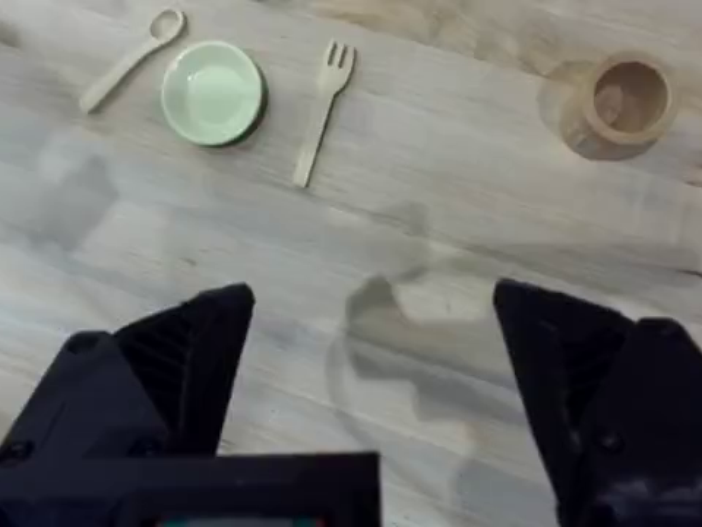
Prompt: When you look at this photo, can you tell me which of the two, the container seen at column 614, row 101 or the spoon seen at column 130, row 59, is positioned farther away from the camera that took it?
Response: The spoon

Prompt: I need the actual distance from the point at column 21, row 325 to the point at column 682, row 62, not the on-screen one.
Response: About 54.7 centimetres

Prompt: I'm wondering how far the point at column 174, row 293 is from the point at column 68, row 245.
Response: About 9.8 centimetres

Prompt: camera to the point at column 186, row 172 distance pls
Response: About 42.5 centimetres

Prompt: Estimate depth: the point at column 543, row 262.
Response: About 38.7 centimetres

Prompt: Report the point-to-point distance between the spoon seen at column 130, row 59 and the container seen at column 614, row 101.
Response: About 36.8 centimetres

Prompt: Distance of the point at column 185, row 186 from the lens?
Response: About 42.6 centimetres

